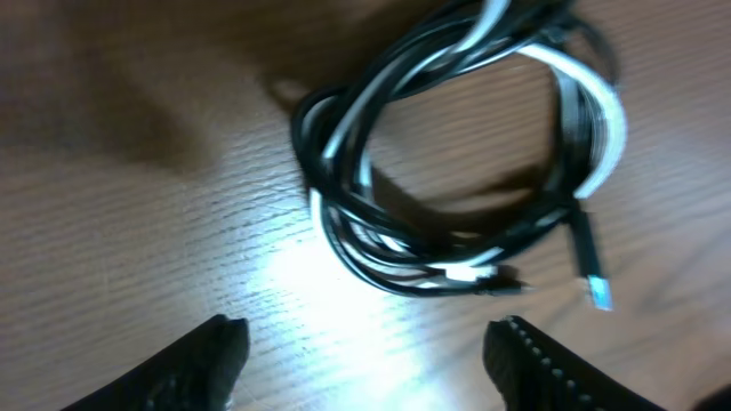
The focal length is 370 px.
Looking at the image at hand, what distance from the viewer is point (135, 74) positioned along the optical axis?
0.114 meters

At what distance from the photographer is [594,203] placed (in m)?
0.193

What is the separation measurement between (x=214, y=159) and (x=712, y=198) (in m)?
0.277

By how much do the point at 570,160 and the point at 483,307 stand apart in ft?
0.280

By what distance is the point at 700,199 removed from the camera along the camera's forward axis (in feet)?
0.717

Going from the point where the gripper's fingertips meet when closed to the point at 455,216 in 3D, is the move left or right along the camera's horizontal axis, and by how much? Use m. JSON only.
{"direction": "right", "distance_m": 0.041}

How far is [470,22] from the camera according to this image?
0.402 ft

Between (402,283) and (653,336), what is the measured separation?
21.2cm

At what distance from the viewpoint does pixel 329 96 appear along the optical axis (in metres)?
0.129

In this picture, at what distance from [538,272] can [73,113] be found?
0.211 m

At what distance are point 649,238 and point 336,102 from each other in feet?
0.673

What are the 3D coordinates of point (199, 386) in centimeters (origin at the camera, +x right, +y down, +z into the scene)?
(-3.6, 3.8, 7.8)

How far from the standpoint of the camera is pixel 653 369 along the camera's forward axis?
0.274 meters

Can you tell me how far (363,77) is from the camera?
12.1 cm

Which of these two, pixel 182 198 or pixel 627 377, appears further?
pixel 627 377

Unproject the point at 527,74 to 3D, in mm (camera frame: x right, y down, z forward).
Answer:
(67, -55, 154)

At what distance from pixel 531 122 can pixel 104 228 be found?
173 mm

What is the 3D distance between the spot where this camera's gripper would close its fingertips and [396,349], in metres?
0.101

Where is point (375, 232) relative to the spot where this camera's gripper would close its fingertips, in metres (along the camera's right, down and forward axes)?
(0.004, -0.024, 0.044)

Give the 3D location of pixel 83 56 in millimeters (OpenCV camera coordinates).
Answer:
(-84, -44, 108)

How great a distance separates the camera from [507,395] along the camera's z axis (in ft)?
0.295

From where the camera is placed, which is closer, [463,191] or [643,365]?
[463,191]

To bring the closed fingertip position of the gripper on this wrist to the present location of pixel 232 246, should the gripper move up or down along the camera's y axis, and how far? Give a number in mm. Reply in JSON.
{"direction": "up", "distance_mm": 18}

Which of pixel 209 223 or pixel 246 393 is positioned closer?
pixel 209 223

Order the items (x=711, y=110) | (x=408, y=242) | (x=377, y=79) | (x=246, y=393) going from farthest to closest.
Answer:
(x=711, y=110) → (x=246, y=393) → (x=408, y=242) → (x=377, y=79)

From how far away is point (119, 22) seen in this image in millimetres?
108

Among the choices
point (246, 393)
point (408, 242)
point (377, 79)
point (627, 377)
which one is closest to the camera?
point (377, 79)
